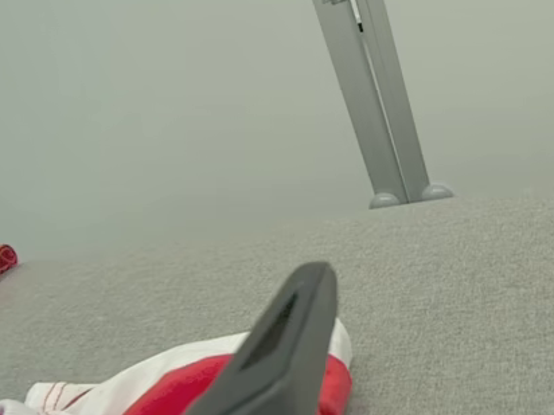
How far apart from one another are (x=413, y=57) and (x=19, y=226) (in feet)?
2.033

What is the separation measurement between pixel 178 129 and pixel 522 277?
0.605 meters

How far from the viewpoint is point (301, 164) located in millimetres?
824

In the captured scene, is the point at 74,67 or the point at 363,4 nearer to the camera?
the point at 363,4

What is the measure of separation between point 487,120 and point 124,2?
1.400 feet

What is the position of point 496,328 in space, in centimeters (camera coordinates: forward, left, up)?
(29.4, -10.1, -5.7)

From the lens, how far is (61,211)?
99.3 cm

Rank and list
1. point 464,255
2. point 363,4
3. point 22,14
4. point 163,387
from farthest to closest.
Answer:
point 22,14 > point 363,4 > point 464,255 > point 163,387

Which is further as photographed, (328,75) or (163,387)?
(328,75)

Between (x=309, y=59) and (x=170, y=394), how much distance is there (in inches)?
21.53

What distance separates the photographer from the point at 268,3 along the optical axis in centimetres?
74.6

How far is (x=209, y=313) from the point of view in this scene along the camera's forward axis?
402 mm

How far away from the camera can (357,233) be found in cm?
44.6

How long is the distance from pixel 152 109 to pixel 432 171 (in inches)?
13.60

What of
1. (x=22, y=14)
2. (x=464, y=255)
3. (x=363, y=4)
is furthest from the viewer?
(x=22, y=14)

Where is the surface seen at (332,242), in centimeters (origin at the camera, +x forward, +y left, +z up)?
(44.0, -3.7, -2.4)

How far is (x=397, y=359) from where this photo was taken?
30.1 centimetres

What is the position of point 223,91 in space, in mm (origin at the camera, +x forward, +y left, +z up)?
(815, 57, 133)

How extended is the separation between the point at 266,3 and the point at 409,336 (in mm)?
522

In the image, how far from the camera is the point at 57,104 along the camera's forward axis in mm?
908

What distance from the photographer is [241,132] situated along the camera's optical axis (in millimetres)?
834

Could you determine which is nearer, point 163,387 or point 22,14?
point 163,387

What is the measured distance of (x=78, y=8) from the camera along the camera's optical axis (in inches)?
32.81
